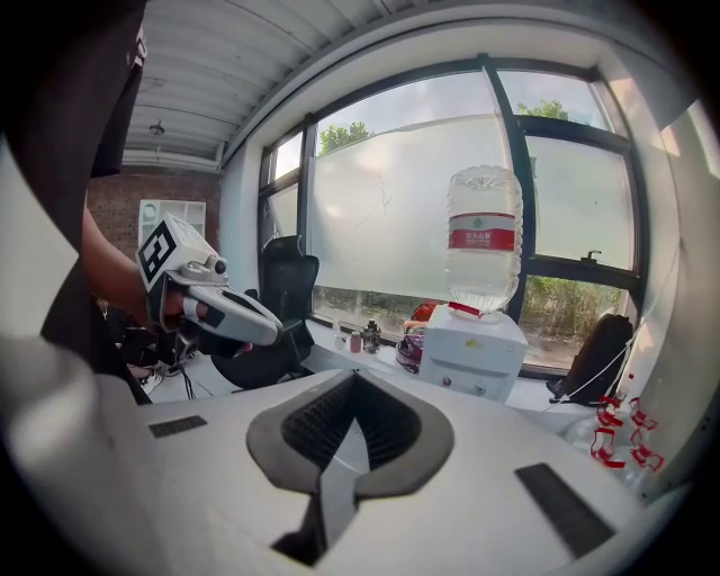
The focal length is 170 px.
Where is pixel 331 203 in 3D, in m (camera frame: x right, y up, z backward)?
(-0.263, 0.748, -1.404)

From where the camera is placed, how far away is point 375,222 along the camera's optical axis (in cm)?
123.2

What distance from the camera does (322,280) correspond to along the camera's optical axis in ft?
5.241

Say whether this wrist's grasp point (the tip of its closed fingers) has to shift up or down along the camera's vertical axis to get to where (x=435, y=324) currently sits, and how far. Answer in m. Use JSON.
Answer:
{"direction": "down", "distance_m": 0.063}

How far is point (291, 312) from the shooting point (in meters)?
1.063

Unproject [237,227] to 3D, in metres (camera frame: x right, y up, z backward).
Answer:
(-1.559, 0.754, -1.813)

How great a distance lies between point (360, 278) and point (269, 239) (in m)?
1.432

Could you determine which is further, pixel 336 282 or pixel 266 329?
pixel 336 282

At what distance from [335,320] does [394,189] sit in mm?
1101

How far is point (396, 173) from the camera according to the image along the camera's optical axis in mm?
1077

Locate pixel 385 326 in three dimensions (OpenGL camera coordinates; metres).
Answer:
(0.199, -0.325, -1.357)

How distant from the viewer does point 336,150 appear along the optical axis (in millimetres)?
1286

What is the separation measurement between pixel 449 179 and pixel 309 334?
135.9cm

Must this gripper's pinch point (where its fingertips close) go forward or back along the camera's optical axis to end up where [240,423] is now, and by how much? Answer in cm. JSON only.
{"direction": "back", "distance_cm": 6.7}

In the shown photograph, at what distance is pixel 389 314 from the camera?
1.314 meters

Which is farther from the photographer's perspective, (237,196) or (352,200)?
(237,196)

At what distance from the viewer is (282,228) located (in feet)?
6.006

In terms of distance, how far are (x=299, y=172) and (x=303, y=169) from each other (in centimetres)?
5.0

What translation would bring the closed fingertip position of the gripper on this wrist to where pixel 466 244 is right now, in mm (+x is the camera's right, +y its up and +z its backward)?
(315, 178, -336)

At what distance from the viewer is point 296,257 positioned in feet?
3.529

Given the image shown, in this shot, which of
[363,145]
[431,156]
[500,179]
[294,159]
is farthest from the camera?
[294,159]

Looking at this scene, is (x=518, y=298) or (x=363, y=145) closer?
(x=518, y=298)

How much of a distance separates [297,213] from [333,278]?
737mm

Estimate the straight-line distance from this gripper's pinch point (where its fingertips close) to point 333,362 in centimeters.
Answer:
118.0

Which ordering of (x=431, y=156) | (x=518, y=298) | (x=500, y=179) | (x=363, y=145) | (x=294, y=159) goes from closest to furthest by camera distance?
(x=500, y=179)
(x=518, y=298)
(x=431, y=156)
(x=363, y=145)
(x=294, y=159)

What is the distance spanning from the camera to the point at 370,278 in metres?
1.329

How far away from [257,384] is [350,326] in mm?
888
